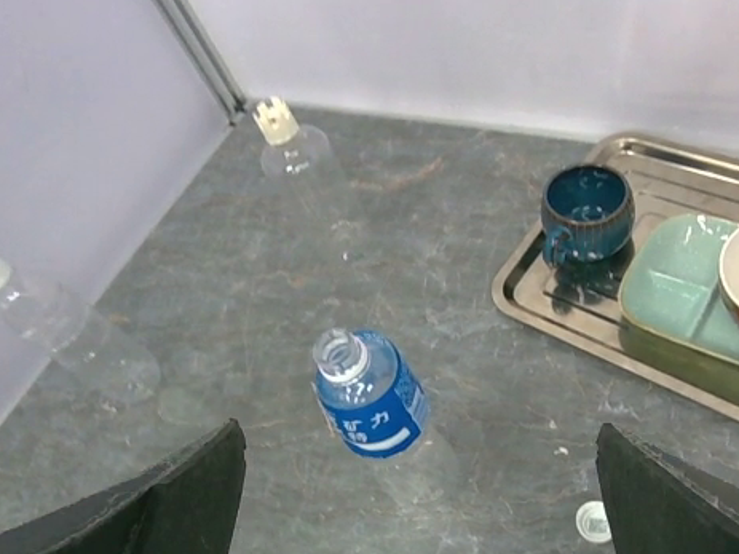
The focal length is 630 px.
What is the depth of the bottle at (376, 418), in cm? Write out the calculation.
True size ≈ 6.3 cm
Opposite edges: (341, 436), (425, 394)
Apparent size = √((425 − 341)² + (436 − 394)²) = 94 px
Depth = focal length × true size / apparent size = 630 × 6.3 / 94 = 42.2 cm
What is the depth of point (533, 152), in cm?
70.4
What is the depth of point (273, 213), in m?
0.768
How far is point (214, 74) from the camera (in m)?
0.902
